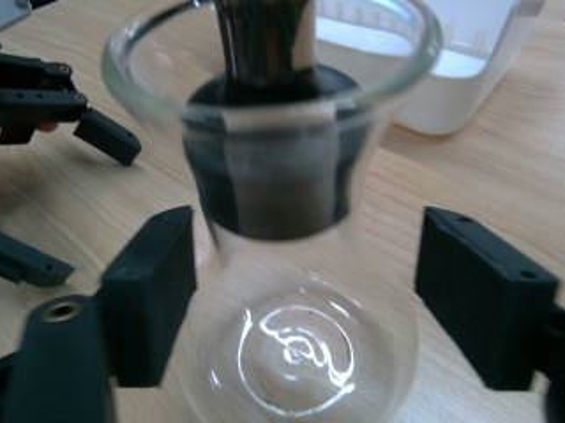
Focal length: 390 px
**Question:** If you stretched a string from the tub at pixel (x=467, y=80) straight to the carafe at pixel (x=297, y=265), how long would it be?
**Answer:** 13.7 cm

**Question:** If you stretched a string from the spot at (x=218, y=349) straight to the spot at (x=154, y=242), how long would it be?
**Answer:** 10.9 cm

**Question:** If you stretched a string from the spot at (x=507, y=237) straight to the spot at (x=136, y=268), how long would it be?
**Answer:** 19.7 cm

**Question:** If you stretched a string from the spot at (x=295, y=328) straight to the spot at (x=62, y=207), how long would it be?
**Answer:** 16.7 cm

